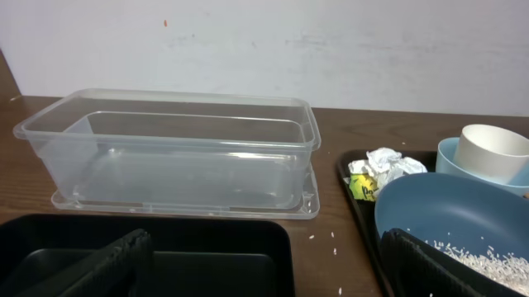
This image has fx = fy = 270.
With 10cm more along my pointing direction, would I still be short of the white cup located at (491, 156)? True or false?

true

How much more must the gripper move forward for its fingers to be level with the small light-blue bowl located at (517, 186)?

19.3cm forward.

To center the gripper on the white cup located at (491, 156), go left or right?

My answer: right.

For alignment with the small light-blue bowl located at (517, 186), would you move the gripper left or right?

Pretty sure it's right.

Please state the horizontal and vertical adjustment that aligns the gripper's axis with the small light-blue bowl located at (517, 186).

It's 29.7cm right and 10.6cm down in the gripper's frame.

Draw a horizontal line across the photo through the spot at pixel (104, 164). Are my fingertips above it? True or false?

False.

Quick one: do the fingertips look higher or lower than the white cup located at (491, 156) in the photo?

In the photo, the fingertips appear lower than the white cup located at (491, 156).

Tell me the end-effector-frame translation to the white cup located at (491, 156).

Using the gripper's own axes, the move from the fingertips to the white cup located at (491, 156) is 26.3cm right, 7.2cm down and 20.5cm forward.

